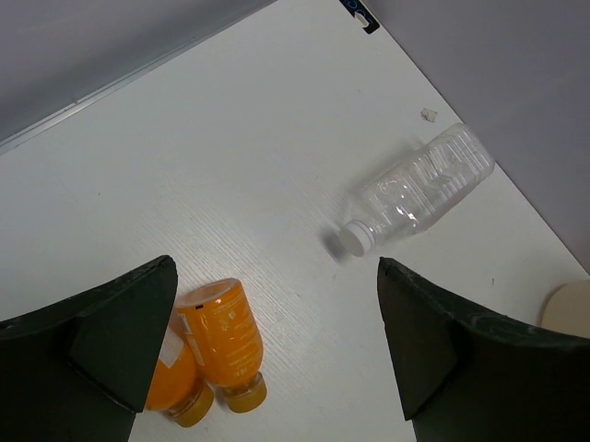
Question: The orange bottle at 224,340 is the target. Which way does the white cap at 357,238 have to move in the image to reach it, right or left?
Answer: Left

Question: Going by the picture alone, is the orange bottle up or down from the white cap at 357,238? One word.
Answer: Down

